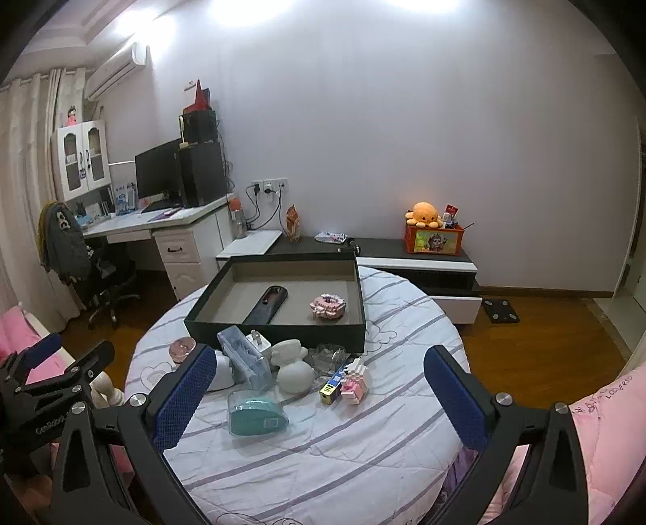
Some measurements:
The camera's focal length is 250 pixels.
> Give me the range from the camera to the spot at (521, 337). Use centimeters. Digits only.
116
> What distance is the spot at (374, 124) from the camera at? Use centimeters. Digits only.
122
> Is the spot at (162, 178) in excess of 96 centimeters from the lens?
yep
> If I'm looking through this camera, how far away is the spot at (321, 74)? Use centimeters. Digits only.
110
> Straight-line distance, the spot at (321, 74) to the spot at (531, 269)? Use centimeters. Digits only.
201
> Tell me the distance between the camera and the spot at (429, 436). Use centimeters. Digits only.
22
